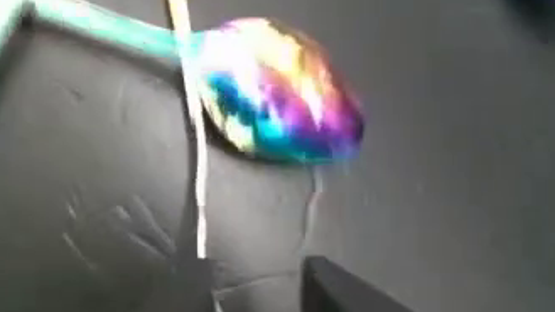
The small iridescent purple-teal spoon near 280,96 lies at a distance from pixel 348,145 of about 2.6 cm.
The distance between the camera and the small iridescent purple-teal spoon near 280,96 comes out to 15.0 cm.
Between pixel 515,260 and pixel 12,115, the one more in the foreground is pixel 12,115.
